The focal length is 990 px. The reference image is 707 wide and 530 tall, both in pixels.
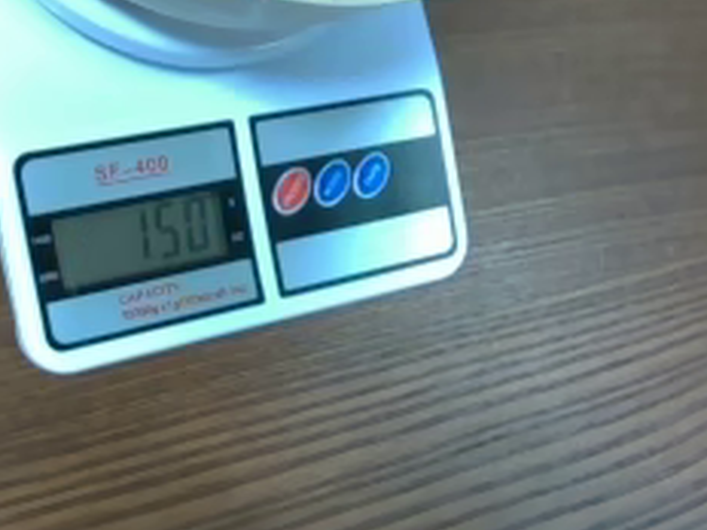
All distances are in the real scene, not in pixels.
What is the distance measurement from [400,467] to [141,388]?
0.306ft

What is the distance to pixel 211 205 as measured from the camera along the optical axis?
0.290 meters

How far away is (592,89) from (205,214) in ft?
0.583

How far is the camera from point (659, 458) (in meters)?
0.389

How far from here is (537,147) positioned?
0.378 meters

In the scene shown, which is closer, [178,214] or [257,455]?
[178,214]

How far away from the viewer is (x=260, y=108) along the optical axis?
0.976 ft

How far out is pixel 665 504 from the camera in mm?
387

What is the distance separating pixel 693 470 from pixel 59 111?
0.893 ft

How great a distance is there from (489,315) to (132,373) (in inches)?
5.18

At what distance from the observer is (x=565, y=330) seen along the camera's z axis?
37.4cm

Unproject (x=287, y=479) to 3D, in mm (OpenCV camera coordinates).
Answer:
(-22, 67, 312)

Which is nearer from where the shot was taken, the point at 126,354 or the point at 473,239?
the point at 126,354

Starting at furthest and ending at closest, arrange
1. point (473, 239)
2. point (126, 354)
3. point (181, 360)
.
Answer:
point (473, 239) > point (181, 360) > point (126, 354)

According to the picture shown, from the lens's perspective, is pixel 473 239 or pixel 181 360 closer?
pixel 181 360

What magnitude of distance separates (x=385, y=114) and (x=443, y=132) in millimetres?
24

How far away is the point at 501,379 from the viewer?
1.173 ft

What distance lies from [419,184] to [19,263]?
0.132 metres

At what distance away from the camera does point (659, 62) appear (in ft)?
1.359

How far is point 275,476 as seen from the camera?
1.018 feet

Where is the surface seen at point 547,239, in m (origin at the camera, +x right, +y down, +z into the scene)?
(0.068, -0.009, 0.375)

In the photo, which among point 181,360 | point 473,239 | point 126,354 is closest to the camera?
point 126,354

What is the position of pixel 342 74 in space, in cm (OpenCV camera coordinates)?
(-0.4, -5.9, 31.3)
